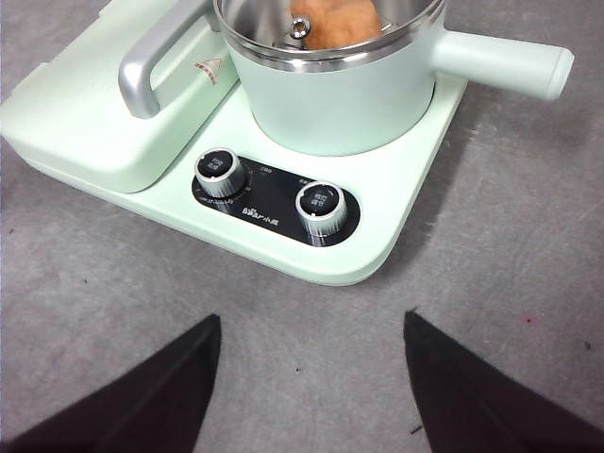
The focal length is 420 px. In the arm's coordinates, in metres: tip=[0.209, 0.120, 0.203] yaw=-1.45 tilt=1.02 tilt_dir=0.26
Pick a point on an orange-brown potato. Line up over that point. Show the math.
Orange-brown potato: pixel (341, 23)
Spot straight below the gripper: (369, 442)
Gap right in the picture ≈ 0.012 m (measured in the arm's xy plane; from this camera angle, the point appears left of the landing spot)
Gap up in the picture ≈ 0.225 m
Picture right, in the arm's axes = (cos(yaw), sin(yaw)) = (cos(-1.45), sin(-1.45)) = (0.121, -0.993)
Picture up, in the arm's axes = (-sin(yaw), cos(yaw)) = (0.993, 0.121)
Move = gap right × picture right + gap up × picture up = 0.012 × (0.121, -0.993) + 0.225 × (0.993, 0.121) = (0.225, 0.015) m
Target = tip + move = (0.209, 0.120) + (0.225, 0.015) = (0.434, 0.135) m
Distance to move = √(0.225² + 0.015²) = 0.225 m
Already lined up (within 0.02 m)? 0.225 ≥ 0.02, so no
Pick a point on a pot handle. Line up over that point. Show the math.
Pot handle: pixel (527, 68)
Spot straight below the gripper: (369, 442)
Gap right in the picture ≈ 0.121 m
Gap up in the picture ≈ 0.184 m
Picture right, in the arm's axes = (cos(yaw), sin(yaw)) = (cos(-1.45), sin(-1.45)) = (0.121, -0.993)
Picture up, in the arm's axes = (-sin(yaw), cos(yaw)) = (0.993, 0.121)
Move = gap right × picture right + gap up × picture up = 0.121 × (0.121, -0.993) + 0.184 × (0.993, 0.121) = (0.197, -0.098) m
Target = tip + move = (0.209, 0.120) + (0.197, -0.098) = (0.406, 0.022) m
Distance to move = √(0.197² + (-0.098)²) = 0.220 m
Already lined up (within 0.02 m)? 0.220 ≥ 0.02, so no
